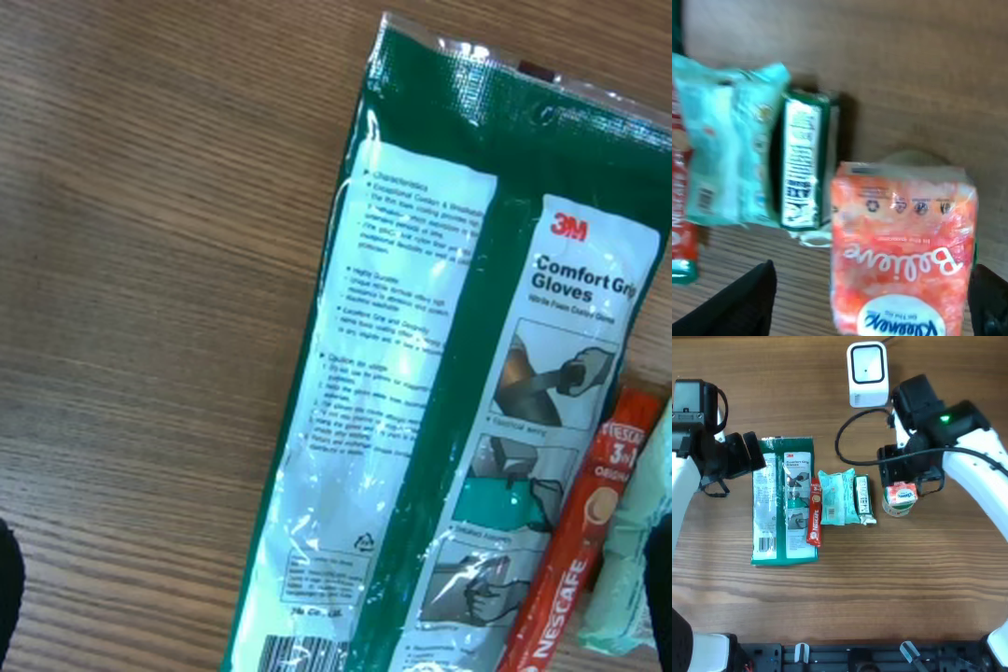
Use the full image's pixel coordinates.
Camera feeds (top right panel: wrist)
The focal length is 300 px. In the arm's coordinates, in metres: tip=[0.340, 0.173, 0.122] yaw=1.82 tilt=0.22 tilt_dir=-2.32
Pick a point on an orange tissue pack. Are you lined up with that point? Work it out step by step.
Orange tissue pack: at (901, 237)
Where the gripper would land: (878, 246)
Gap right in the picture ~ 0.008 m
Gap up in the picture ~ 0.004 m
Picture right, in the arm's axes = (cos(yaw), sin(yaw)) = (cos(1.82), sin(1.82)) = (-0.247, 0.969)
Picture up, in the arm's axes = (-sin(yaw), cos(yaw)) = (-0.969, -0.247)
Move = gap right * picture right + gap up * picture up = 0.008 * (-0.247, 0.969) + 0.004 * (-0.969, -0.247) = (-0.006, 0.007) m
New position = tip + move = (0.340, 0.173) + (-0.006, 0.007) = (0.334, 0.180) m
Length of the move = sqrt((-0.006)**2 + 0.007**2) = 0.009 m
Lined up (within 0.02 m)? 0.009 < 0.02, so yes
